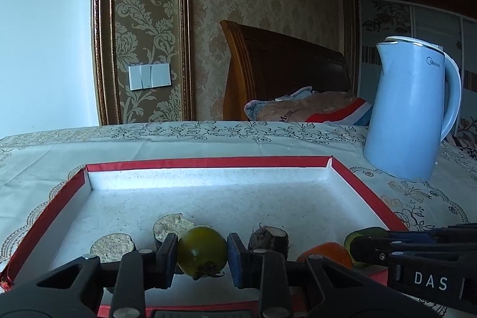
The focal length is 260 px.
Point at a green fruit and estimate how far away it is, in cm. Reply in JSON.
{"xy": [201, 248], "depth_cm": 13.7}
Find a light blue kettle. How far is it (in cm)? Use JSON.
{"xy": [408, 125], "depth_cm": 29.8}
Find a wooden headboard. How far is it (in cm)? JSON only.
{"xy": [269, 65], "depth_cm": 123.7}
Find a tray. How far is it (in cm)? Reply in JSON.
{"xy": [313, 197], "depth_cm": 27.6}
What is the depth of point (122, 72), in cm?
80.8
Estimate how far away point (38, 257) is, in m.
0.176
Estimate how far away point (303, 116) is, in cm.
100.1
